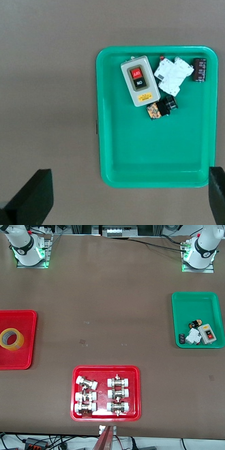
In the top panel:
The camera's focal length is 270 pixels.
From the viewpoint of this photo, the green tray located at (157,165) is 64 cm away.
For the green tray located at (157,165), the width is 27 cm.
